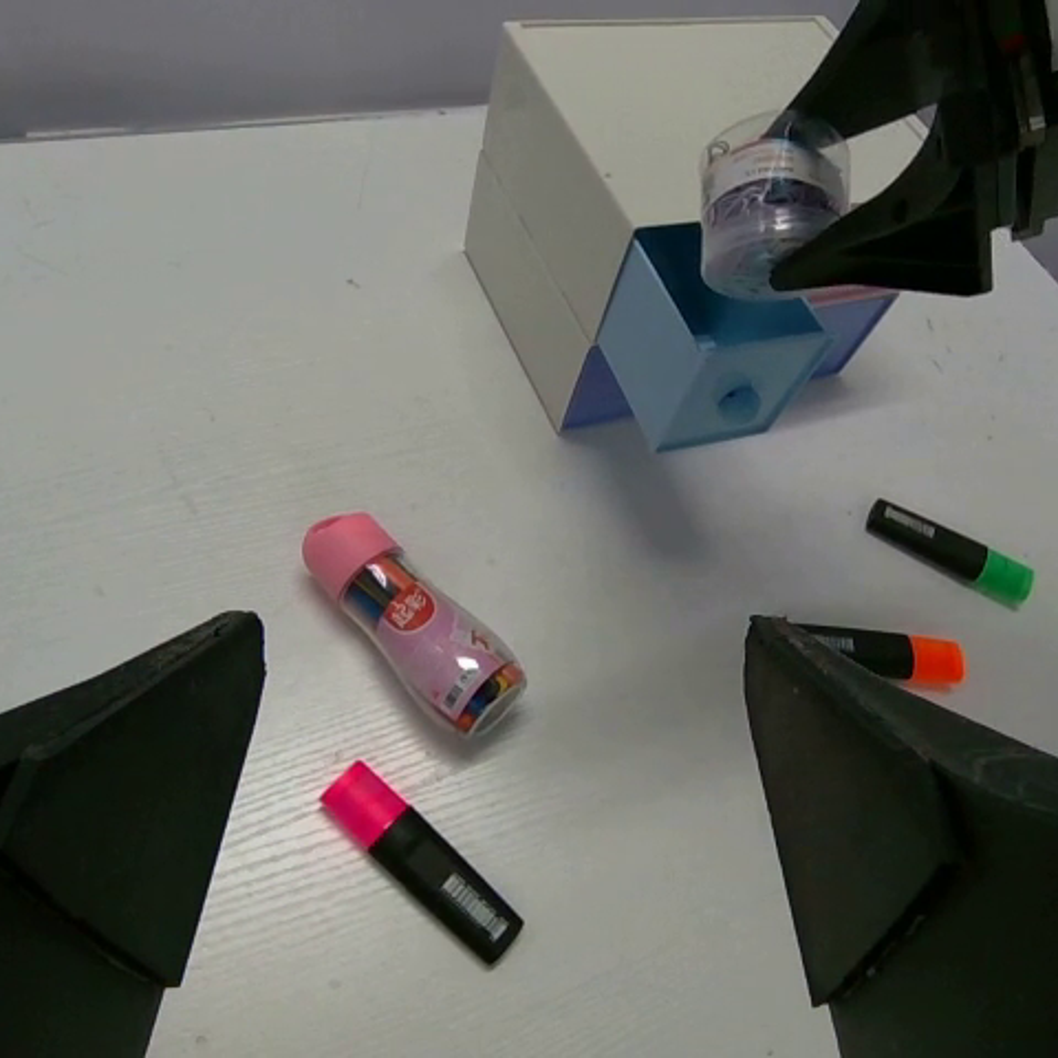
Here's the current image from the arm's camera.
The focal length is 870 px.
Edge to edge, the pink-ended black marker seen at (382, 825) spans 1 inch.
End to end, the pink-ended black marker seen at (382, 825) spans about 4 inches.
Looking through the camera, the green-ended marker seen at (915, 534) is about 21 inches away.
